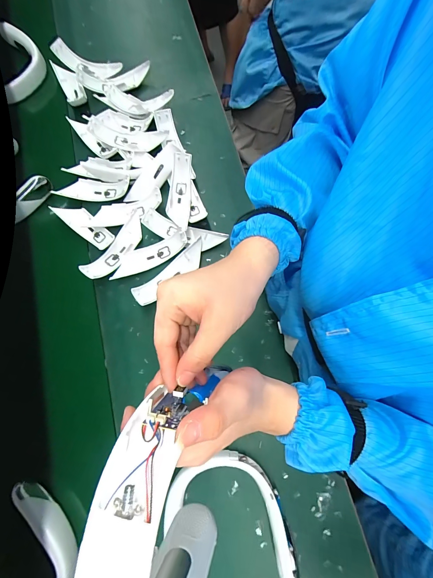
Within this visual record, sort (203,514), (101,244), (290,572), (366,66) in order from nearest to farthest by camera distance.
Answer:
1. (366,66)
2. (203,514)
3. (290,572)
4. (101,244)

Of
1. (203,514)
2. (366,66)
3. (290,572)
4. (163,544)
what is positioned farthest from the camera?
(290,572)

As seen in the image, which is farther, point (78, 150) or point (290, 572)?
point (78, 150)

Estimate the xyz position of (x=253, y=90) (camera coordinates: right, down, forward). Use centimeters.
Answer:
(10.5, -55.7, 76.5)

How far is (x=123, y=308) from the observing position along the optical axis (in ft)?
1.868

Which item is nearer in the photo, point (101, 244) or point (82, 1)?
point (101, 244)

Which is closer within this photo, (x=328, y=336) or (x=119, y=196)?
(x=328, y=336)

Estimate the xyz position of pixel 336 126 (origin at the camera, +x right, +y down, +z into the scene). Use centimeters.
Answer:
(12.1, -16.4, 27.5)

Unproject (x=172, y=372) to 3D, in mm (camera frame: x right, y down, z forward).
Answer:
(-33, 64, 209)

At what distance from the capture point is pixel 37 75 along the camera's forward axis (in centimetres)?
72.8

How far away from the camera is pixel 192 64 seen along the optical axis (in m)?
0.709

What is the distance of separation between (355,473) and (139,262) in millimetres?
508

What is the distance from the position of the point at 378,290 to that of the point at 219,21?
1664 millimetres

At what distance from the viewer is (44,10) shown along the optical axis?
86.5cm

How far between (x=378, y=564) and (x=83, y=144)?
107.0cm

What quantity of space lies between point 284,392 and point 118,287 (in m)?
0.441

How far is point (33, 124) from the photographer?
29.10 inches

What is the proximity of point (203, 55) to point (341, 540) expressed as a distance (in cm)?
109.9

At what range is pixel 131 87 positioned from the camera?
68.9 centimetres

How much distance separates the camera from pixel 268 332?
55.5cm

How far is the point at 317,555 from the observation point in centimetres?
46.1

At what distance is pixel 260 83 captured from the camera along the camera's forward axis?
0.747 metres

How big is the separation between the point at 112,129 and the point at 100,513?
0.741m
